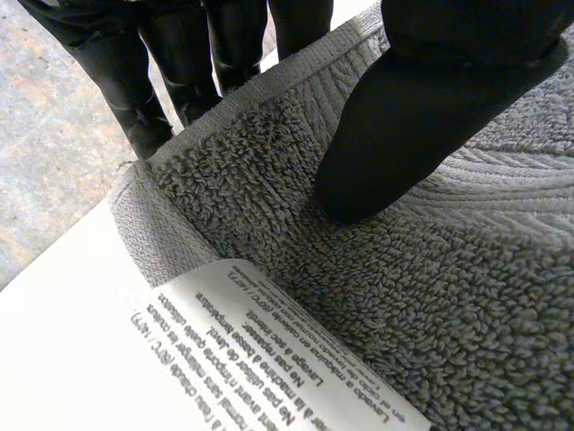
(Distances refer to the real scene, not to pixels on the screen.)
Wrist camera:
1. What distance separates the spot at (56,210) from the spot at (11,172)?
2.7 in
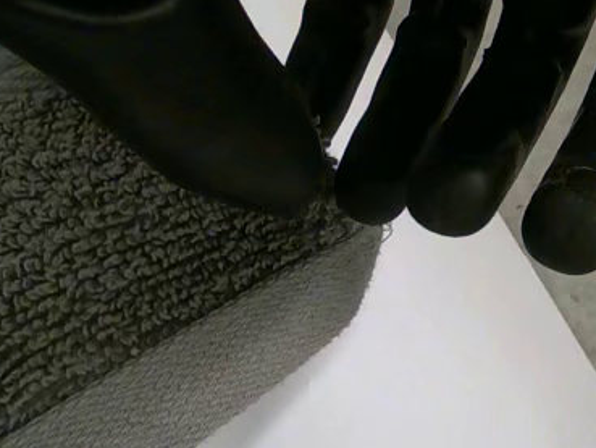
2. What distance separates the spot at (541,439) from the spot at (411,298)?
5.4 in
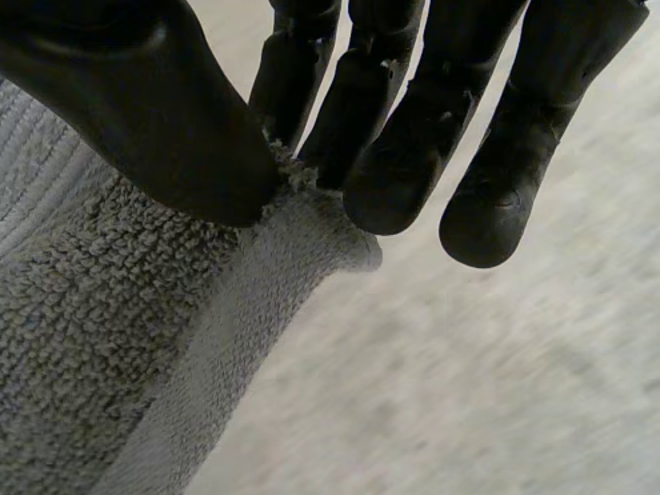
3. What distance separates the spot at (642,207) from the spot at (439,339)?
9.4 in
